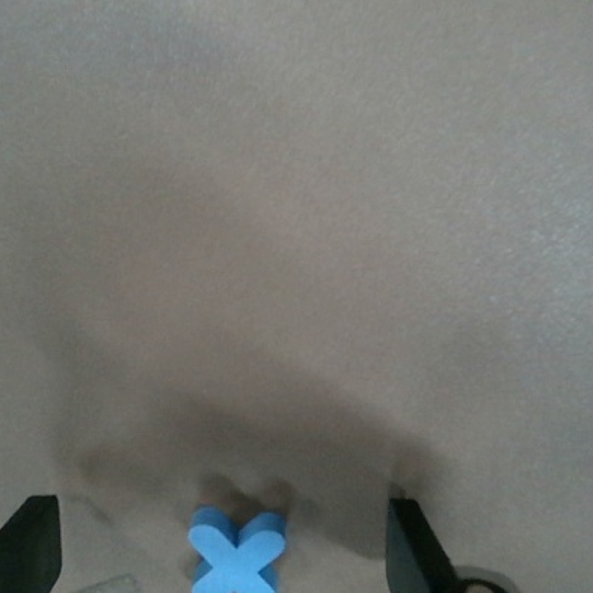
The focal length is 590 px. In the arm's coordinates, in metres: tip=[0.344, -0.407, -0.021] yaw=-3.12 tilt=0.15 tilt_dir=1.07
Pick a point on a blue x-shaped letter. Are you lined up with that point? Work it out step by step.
Blue x-shaped letter: at (236, 560)
Where the gripper would land: (223, 533)
Offset right in the picture ~ 0.006 m
Offset up in the picture ~ 0.006 m, after correcting for the viewing angle (in raw pixels, the point is below the landing spot)
Picture right, in the arm's axes = (cos(yaw), sin(yaw)) = (cos(-3.12), sin(-3.12)) = (-1.000, -0.022)
Picture up, in the arm's axes = (-sin(yaw), cos(yaw)) = (0.022, -1.000)
Move = offset right * picture right + offset up * picture up = 0.006 * (-1.000, -0.022) + 0.006 * (0.022, -1.000) = (-0.006, -0.006) m
New position = tip + move = (0.344, -0.407) + (-0.006, -0.006) = (0.338, -0.413) m
Length of the move = sqrt((-0.006)**2 + (-0.006)**2) = 0.008 m
Lined up (within 0.02 m)? 0.008 < 0.02, so yes
